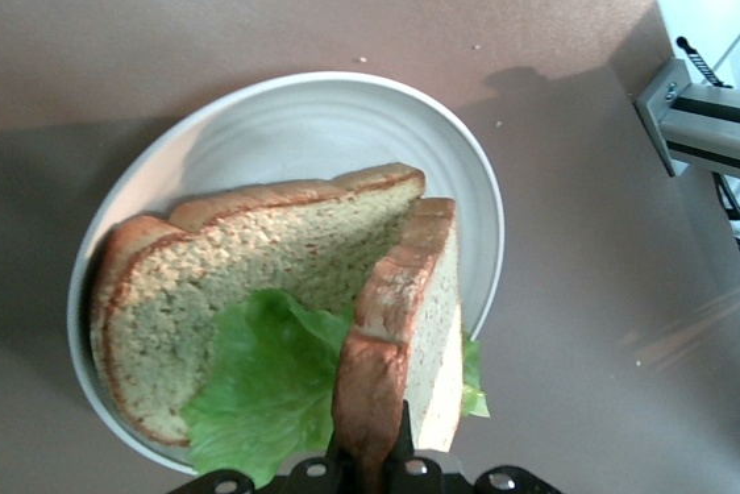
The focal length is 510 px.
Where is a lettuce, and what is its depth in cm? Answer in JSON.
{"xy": [261, 411], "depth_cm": 20.0}
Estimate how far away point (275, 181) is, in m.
0.221
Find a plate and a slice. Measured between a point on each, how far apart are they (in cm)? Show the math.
Plate: at (311, 124), depth: about 21.7 cm
Slice: at (307, 237), depth: about 21.8 cm
Offset across the image: about 4.8 cm
Depth offset = 21.8 - 21.7 = 0.1 cm
Straight-line distance = sqrt(offset across the image^2 + depth offset^2) = sqrt(4.8^2 + 0.1^2) = 4.8 cm
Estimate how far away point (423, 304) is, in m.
0.157
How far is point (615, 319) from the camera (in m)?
0.429
